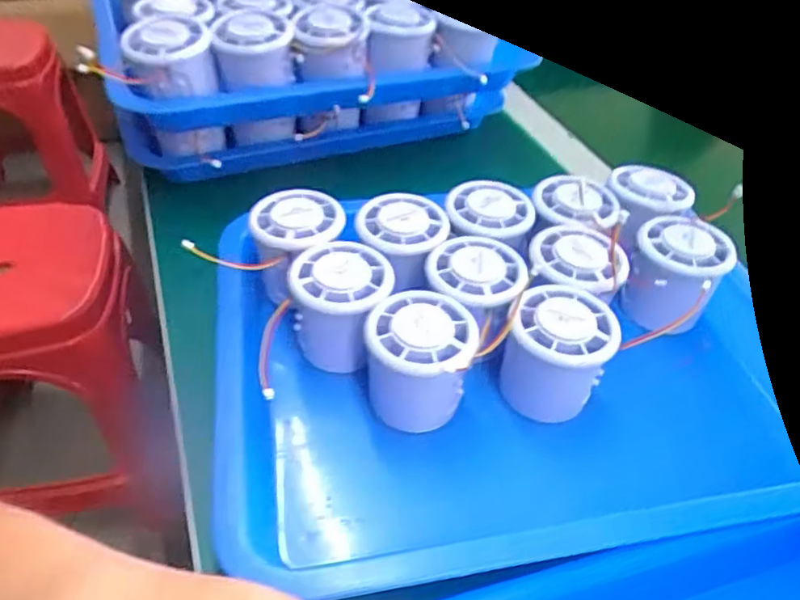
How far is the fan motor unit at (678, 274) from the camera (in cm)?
37.8
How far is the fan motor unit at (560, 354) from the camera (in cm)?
32.9
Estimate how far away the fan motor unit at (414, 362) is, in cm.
32.1
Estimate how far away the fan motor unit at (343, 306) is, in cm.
35.0
